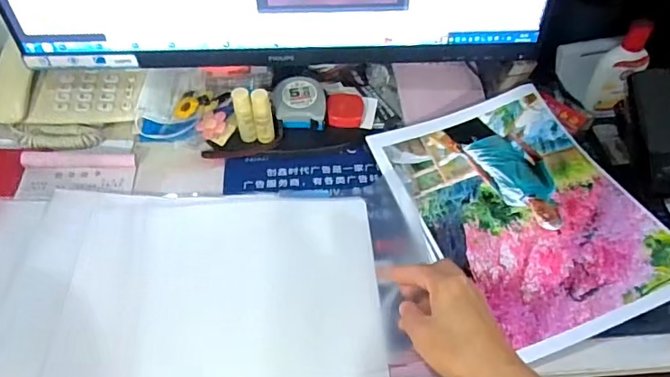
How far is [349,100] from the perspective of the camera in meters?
0.647

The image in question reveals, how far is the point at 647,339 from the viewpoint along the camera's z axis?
0.481m

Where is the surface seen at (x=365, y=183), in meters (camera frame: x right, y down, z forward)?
(0.036, -0.006, 0.598)

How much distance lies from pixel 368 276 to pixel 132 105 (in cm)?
38.7

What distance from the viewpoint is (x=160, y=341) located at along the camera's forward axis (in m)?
0.468

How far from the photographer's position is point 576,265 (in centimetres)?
48.8

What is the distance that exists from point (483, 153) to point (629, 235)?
0.572 feet

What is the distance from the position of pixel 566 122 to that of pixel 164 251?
0.496 metres

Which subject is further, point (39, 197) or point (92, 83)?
point (92, 83)

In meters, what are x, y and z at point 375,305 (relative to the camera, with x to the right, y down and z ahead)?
(0.040, 0.113, 0.488)

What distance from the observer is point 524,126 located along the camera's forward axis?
611mm

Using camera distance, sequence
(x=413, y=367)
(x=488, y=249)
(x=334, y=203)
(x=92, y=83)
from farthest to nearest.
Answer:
(x=92, y=83), (x=334, y=203), (x=488, y=249), (x=413, y=367)

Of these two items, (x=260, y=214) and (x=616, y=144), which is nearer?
(x=260, y=214)

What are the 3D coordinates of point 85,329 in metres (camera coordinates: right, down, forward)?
(-0.236, 0.133, 0.475)

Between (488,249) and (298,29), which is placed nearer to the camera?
(488,249)

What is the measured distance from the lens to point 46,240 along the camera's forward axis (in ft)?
1.744

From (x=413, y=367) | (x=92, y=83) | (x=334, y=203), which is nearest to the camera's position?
(x=413, y=367)

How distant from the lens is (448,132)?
2.034ft

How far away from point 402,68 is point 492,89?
0.127 meters

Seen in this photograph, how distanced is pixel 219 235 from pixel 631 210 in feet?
1.405

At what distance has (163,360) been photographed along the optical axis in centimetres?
45.6

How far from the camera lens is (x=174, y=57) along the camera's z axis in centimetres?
61.1

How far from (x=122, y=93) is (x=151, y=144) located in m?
0.090
